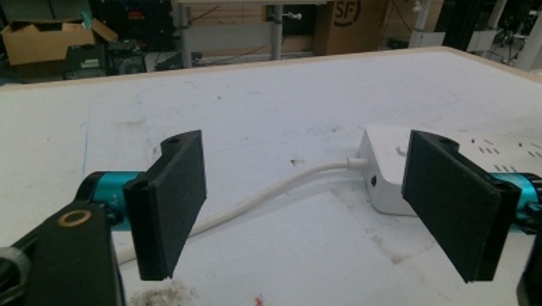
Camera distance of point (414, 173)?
About 10.2 centimetres.
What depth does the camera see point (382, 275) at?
About 18.6 centimetres.
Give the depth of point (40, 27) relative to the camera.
About 209.5 centimetres.
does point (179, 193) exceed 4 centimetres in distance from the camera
Yep.
